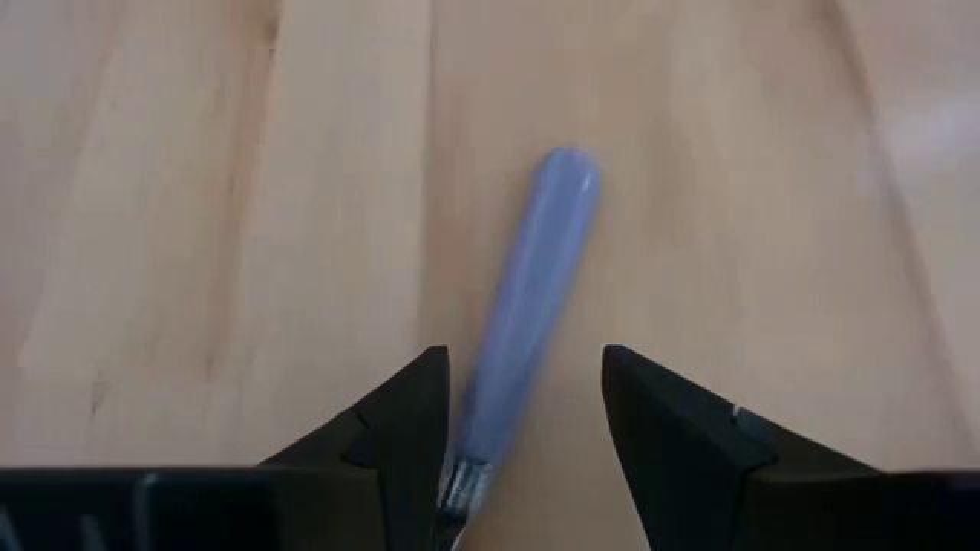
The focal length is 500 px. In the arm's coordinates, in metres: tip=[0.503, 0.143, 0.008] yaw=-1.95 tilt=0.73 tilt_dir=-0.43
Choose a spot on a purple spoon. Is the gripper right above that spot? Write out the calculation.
Purple spoon: pixel (521, 291)
Where the gripper would land: (531, 368)
Error right in the picture ≈ -0.002 m
Error up in the picture ≈ 0.019 m
Picture right, in the arm's axes = (cos(yaw), sin(yaw)) = (cos(-1.95), sin(-1.95)) = (-0.370, -0.929)
Picture up, in the arm's axes = (-sin(yaw), cos(yaw)) = (0.929, -0.370)
Move = error right · picture right + error up · picture up = -0.002 · (-0.370, -0.929) + 0.019 · (0.929, -0.370) = (0.018, -0.005) m
Goal = tip + move = (0.503, 0.143) + (0.018, -0.005) = (0.521, 0.138) m
Distance to move = √(0.018² + (-0.005)²) = 0.019 m
Lined up (within 0.02 m)? 0.019 < 0.02, so yes
